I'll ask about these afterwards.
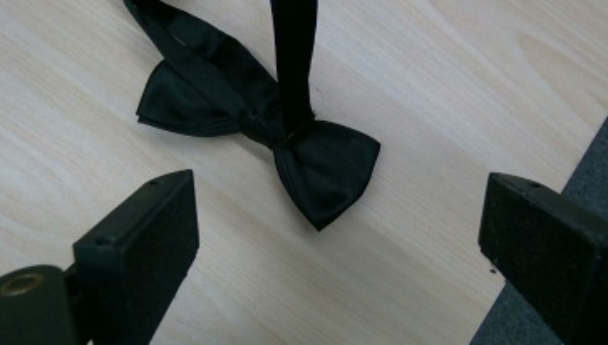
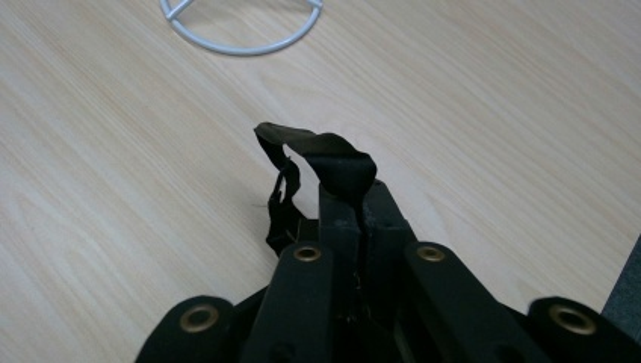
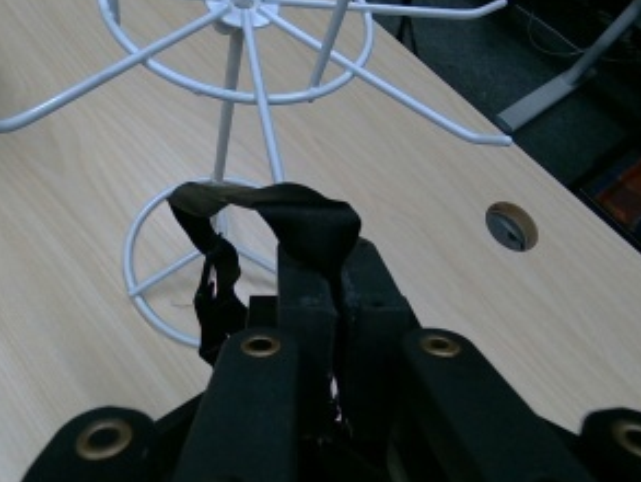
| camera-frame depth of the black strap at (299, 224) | 9cm |
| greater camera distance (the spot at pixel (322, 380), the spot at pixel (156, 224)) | The spot at pixel (156, 224) |
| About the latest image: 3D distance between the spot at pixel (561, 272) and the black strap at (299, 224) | 38cm |
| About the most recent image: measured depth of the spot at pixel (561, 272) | 42cm |
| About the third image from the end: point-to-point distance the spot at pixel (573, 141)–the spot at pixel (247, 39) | 17cm |
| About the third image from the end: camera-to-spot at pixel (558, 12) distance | 18cm |
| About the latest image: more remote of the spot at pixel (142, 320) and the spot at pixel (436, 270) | The spot at pixel (436, 270) |
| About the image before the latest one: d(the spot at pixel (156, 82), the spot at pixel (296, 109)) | 11cm |
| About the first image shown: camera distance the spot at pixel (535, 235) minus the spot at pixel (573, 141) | -10cm |
